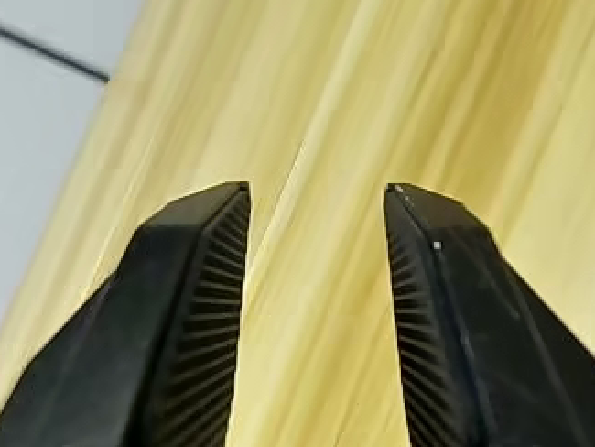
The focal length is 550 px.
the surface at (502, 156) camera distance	8.1 inches
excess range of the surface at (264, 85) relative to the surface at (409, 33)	4.9 inches
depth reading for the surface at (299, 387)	10.6 inches
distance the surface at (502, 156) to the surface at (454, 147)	1.0 inches
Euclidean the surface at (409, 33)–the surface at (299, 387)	7.2 inches
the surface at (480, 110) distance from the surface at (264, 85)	8.4 inches
